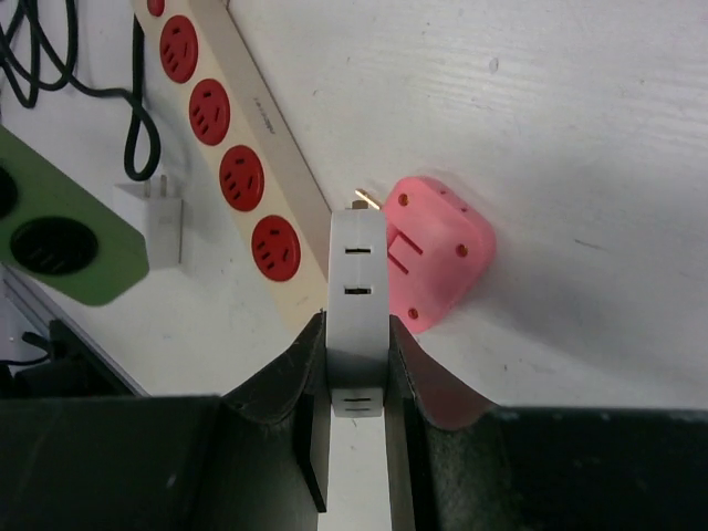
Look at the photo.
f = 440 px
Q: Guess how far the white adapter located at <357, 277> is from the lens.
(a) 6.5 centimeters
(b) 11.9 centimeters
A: b
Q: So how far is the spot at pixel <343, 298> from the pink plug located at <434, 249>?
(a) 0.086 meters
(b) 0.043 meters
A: a
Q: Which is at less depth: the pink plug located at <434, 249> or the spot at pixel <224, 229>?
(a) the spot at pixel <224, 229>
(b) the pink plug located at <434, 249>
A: b
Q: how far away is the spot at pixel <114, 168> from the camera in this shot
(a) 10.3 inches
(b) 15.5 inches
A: b
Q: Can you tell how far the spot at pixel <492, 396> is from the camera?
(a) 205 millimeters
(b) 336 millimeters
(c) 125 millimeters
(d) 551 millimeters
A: a
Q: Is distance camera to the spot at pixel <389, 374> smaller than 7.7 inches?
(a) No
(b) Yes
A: b
